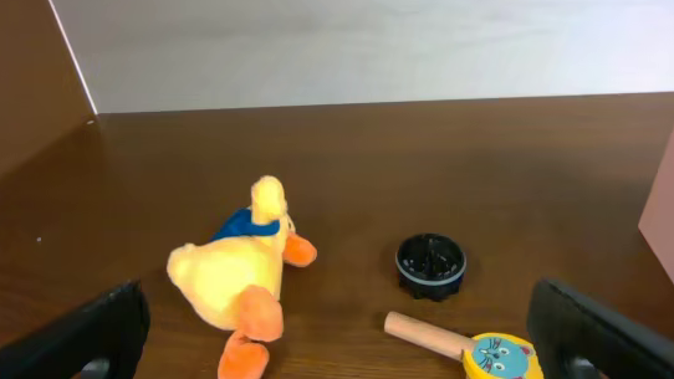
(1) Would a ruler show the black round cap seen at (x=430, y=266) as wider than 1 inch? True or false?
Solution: True.
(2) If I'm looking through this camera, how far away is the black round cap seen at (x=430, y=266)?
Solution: About 11.9 inches.
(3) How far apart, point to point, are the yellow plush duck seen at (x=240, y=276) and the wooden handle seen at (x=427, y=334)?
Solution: About 5.0 inches.
